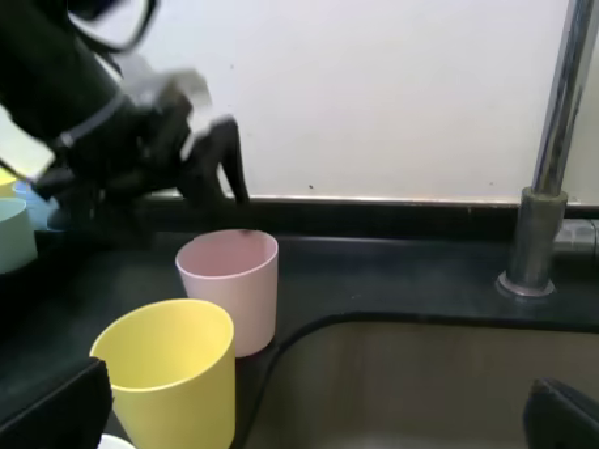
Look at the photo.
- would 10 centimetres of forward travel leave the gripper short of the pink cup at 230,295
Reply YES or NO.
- YES
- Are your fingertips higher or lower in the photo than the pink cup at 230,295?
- Lower.
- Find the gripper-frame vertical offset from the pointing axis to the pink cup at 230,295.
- Down by 4.1 inches.
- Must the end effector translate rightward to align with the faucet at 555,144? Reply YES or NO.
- YES
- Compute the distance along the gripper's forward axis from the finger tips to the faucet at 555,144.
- Approx. 10.5 inches.
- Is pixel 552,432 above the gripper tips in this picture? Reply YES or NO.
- NO.
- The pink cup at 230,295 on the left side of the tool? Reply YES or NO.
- YES
